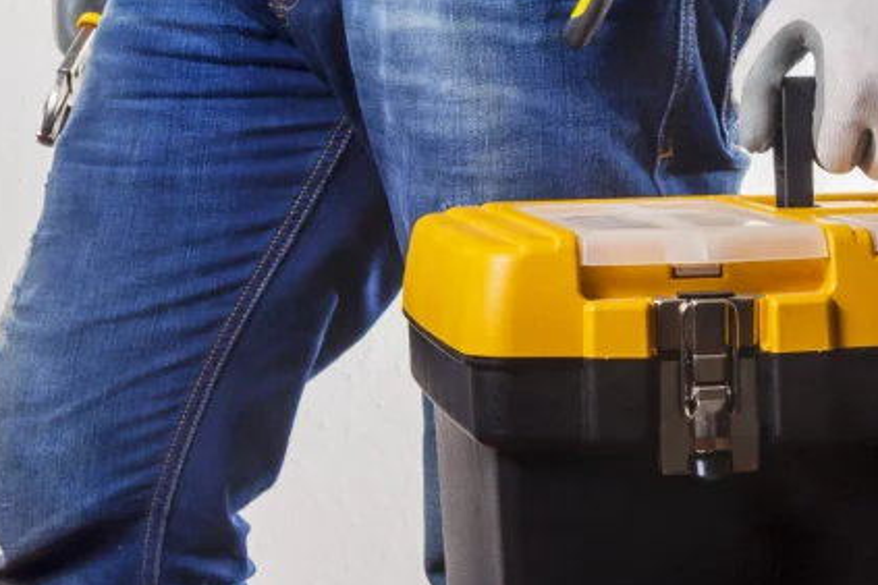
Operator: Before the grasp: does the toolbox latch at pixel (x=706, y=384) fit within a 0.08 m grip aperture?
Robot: Yes.
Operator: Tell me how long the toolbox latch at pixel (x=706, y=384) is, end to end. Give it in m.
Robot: 0.08 m.
